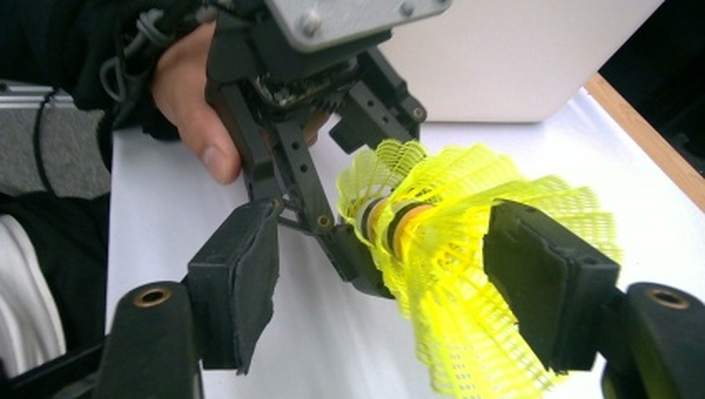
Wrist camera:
Seen from the camera, the surface at (567, 364) lies at a depth of 2.9 inches.
Of the surface at (155, 223) and the nested yellow shuttlecocks at pixel (449, 250), the one sitting further away is the surface at (155, 223).
The surface at (645, 381) has a depth from the camera of 2.1 inches.
Seen from the camera, the surface at (547, 358) lies at a depth of 2.9 inches.
The depth at the surface at (341, 25) is 4.4 inches.
